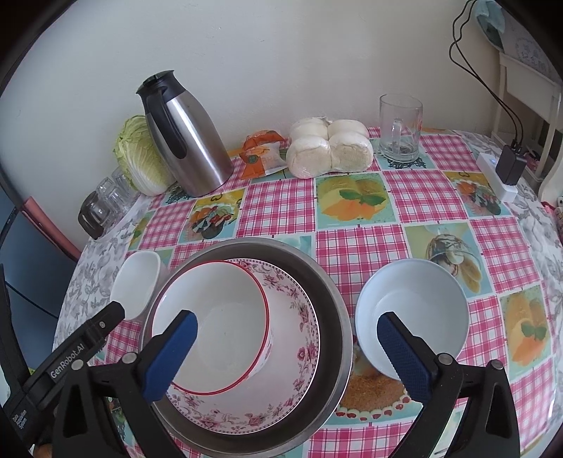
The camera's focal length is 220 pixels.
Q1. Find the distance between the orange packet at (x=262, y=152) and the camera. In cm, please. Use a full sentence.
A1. Measured from the camera, the orange packet at (x=262, y=152) is 38.2 centimetres away.

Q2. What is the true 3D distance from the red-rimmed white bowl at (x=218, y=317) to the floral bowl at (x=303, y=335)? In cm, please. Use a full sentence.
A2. The floral bowl at (x=303, y=335) lies at a distance from the red-rimmed white bowl at (x=218, y=317) of about 9.2 centimetres.

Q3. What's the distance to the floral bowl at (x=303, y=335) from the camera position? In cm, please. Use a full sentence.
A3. The camera sees the floral bowl at (x=303, y=335) at a depth of 18.7 centimetres.

